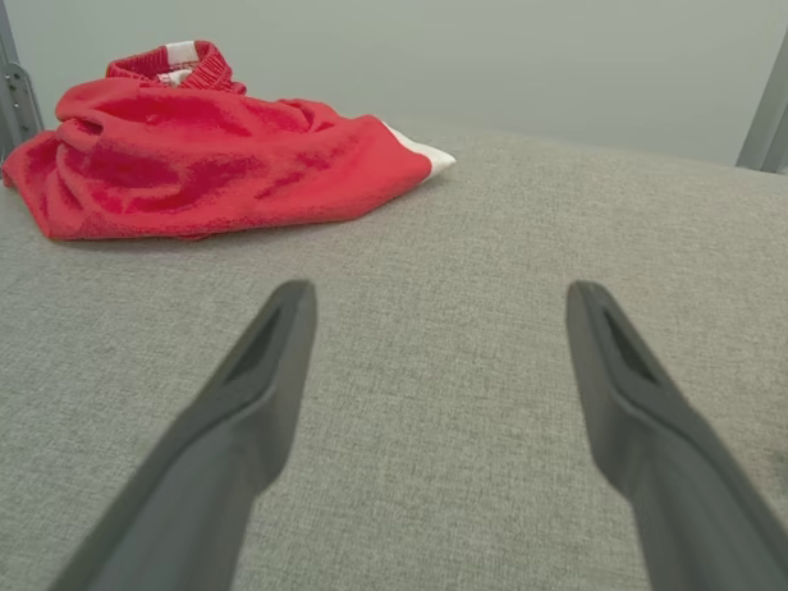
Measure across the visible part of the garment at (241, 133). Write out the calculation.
Physical size ≈ 20.3 cm
Edges: (6, 161), (375, 118)
Apparent size = √((375 - 6)² + (161 - 118)²) = 371 px
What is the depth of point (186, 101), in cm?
32.6
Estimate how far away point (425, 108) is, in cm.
68.8
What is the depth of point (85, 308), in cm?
26.1
